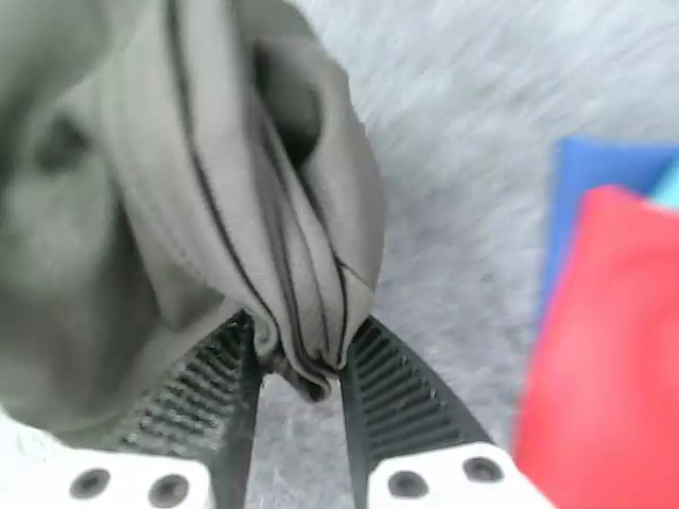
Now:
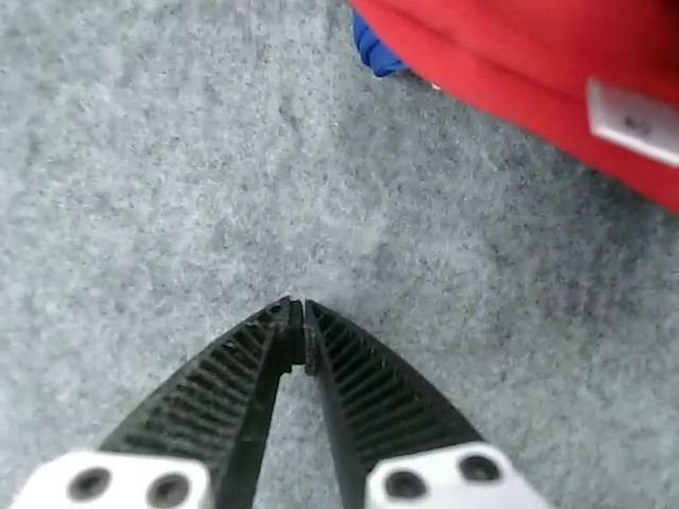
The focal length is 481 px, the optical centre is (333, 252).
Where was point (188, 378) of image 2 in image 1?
on the gripper
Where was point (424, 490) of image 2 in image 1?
on the gripper
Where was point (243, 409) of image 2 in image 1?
on the gripper
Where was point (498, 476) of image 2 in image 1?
on the gripper
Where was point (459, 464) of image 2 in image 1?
on the gripper
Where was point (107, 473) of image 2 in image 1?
on the gripper
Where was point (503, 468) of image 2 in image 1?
on the gripper
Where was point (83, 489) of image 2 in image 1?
on the gripper
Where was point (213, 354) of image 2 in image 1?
on the gripper
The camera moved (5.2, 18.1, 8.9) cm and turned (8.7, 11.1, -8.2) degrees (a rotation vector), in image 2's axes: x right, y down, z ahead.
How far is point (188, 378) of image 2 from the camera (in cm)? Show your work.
Same point in image 1: it moves with the camera, so can't triangulate
Estimated depth ≈ 10.2 cm
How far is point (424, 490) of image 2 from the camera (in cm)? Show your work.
Same point in image 1: it moves with the camera, so can't triangulate
Estimated depth ≈ 7.5 cm
